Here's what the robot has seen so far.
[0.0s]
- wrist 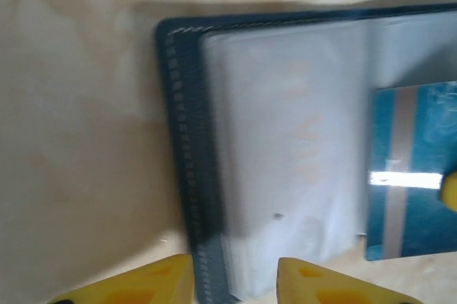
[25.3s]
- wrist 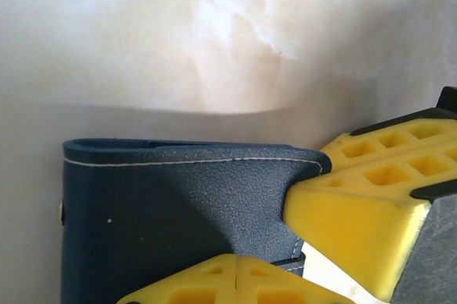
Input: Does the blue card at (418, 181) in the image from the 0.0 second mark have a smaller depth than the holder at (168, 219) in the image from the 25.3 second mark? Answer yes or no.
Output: No
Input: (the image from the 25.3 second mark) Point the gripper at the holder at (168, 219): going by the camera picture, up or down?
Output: Up
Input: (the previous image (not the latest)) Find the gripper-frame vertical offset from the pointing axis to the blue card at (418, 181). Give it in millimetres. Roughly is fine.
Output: Up by 3 millimeters
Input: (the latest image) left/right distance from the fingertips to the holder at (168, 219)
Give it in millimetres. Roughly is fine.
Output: Left by 17 millimeters
